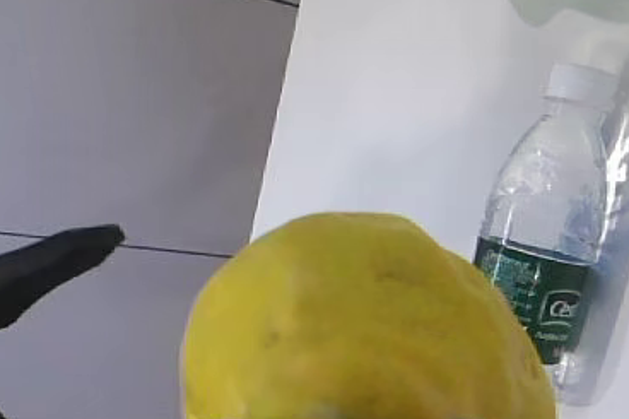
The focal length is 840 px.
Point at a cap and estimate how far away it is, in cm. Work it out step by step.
Position in the image: (576, 82)
Opposite edges: (551, 78), (614, 92)
Apparent span = sqrt((614 - 551)^2 + (92 - 78)^2) = 65 px
True span: about 3.5 cm
Depth = focal length * true span / apparent span = 840 * 3.5 / 65 = 45.2 cm
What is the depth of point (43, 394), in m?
1.28
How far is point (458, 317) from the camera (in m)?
0.14
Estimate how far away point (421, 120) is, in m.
0.61
